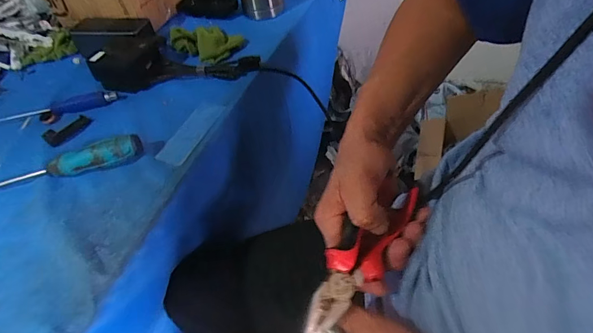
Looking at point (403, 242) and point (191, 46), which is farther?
point (191, 46)

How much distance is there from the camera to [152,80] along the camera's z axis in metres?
0.54

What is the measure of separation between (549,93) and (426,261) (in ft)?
0.51

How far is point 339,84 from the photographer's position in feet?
3.32

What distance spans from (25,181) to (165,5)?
403 mm

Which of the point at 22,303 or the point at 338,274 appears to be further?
the point at 22,303

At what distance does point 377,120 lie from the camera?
0.33 m

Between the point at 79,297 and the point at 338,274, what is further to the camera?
the point at 79,297

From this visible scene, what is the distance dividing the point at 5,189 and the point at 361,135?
41.5cm

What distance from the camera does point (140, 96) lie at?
533 mm

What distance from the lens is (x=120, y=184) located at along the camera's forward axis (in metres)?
0.41

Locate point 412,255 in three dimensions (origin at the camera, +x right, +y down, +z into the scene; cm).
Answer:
(9.7, 7.5, 30.1)

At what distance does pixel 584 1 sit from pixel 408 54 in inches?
7.01

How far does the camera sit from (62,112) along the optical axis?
0.51 meters

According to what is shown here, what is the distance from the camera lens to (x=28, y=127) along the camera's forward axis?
0.50m

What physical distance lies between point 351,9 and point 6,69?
0.74 metres

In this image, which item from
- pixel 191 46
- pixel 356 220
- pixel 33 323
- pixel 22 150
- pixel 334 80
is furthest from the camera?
pixel 334 80

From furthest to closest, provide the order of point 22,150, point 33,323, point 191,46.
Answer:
point 191,46 > point 22,150 > point 33,323

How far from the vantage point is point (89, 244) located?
357 millimetres

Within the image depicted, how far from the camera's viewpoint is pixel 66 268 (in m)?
0.34

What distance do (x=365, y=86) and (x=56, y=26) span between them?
0.66m

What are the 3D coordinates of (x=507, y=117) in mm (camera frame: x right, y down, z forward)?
(131, -30, 224)

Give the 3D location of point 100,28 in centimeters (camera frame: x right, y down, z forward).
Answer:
(-31.7, -22.3, 58.2)
